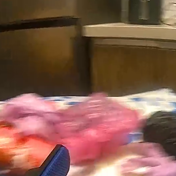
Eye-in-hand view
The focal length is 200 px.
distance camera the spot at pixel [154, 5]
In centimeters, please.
106
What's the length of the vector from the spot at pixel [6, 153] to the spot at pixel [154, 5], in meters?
1.10
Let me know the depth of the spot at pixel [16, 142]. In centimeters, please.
23
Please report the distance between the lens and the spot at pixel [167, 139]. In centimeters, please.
24
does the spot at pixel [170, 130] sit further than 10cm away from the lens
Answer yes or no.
yes
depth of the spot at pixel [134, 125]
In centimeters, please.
26
